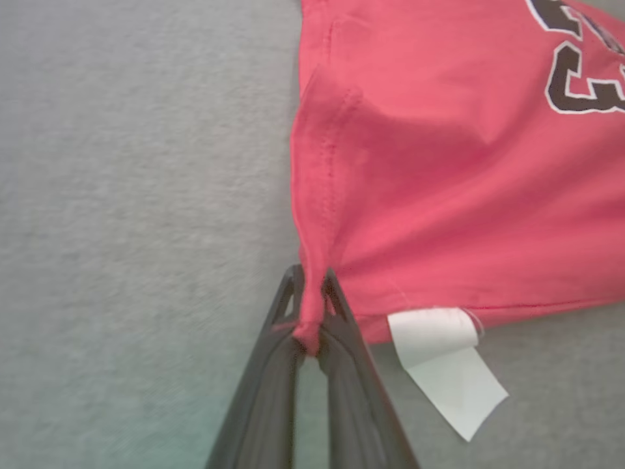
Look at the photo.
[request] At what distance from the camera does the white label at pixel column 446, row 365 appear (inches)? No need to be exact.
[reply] about 5 inches
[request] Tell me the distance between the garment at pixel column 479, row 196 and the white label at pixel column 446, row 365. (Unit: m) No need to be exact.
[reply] about 0.07 meters
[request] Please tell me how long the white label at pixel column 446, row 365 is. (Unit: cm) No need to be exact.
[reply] about 5 centimeters
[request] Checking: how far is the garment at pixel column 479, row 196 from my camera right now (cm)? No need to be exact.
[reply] about 14 centimeters
